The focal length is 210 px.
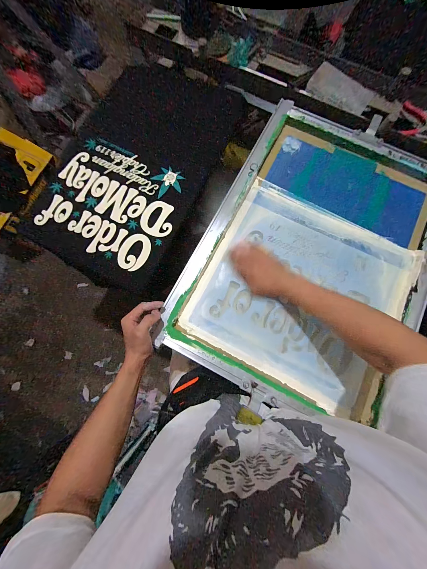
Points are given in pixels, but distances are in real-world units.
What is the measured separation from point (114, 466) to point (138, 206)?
59.0 cm

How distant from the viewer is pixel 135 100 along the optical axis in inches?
25.03

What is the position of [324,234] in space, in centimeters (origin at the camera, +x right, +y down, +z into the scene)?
(28.8, -12.7, 55.1)

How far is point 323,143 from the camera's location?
617 mm

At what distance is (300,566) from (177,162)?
756 millimetres

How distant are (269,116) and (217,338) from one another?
0.657 m

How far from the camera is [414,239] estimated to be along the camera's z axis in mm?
551

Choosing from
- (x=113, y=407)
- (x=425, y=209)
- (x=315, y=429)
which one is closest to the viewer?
(x=315, y=429)

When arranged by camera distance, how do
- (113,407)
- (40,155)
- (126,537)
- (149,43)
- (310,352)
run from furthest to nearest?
1. (40,155)
2. (149,43)
3. (310,352)
4. (113,407)
5. (126,537)

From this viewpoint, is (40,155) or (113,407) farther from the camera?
(40,155)

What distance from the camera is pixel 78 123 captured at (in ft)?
2.132

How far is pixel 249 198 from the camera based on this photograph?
0.578 meters

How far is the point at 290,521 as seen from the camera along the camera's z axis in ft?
0.594

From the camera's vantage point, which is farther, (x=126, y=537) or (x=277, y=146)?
(x=277, y=146)

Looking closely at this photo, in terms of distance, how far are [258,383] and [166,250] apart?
0.403m

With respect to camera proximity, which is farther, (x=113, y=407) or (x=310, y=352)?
(x=310, y=352)

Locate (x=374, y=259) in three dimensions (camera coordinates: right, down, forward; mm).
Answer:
(405, -61, 531)

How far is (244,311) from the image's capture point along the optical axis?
1.672ft

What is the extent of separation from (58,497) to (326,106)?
3.440 feet

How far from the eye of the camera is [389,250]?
541mm

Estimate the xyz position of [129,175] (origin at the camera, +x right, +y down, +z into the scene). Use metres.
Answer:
(-0.246, -0.319, 0.627)

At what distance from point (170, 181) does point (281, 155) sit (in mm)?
329

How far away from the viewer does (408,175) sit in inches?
23.39
